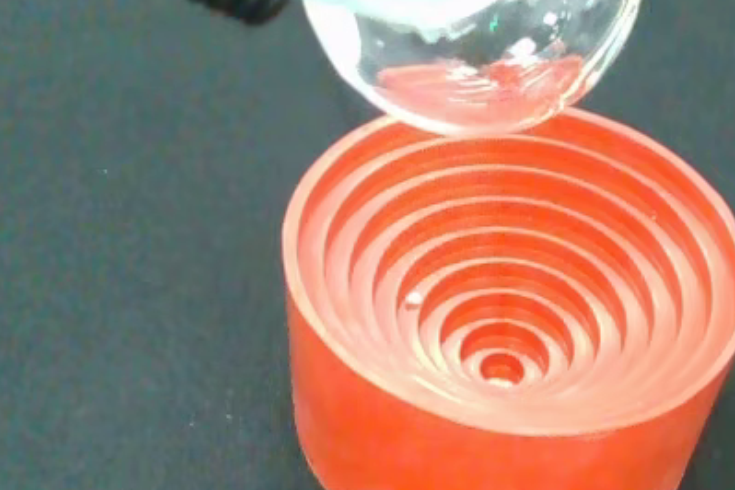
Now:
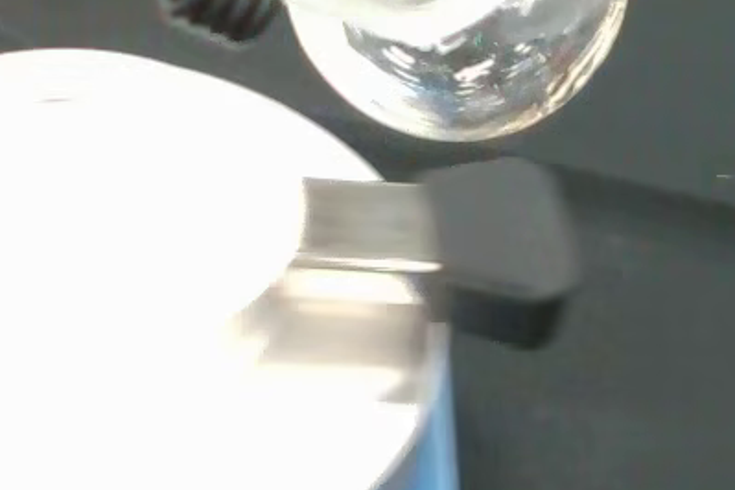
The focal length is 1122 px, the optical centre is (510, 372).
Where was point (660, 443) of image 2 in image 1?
out of view
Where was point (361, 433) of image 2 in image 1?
out of view
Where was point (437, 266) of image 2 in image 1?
out of view
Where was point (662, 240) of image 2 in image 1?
out of view
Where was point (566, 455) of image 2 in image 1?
out of view
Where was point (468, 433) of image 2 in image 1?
out of view
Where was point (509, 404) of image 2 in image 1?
out of view
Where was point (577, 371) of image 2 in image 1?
out of view
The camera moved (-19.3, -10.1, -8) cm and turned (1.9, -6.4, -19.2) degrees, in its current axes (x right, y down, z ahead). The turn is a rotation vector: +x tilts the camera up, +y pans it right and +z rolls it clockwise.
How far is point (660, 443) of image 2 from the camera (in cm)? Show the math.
In image 1: out of view, so can't triangulate
Depth by eye: about 36.1 cm
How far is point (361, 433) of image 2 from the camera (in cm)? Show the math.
In image 1: out of view, so can't triangulate
Depth by eye: about 22.8 cm
